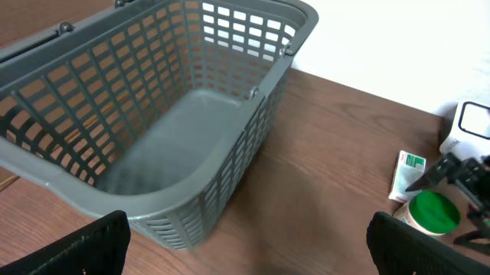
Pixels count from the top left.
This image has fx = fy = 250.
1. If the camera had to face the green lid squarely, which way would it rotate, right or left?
right
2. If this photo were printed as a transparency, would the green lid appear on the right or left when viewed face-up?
right
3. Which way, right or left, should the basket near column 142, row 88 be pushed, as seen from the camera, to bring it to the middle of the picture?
right
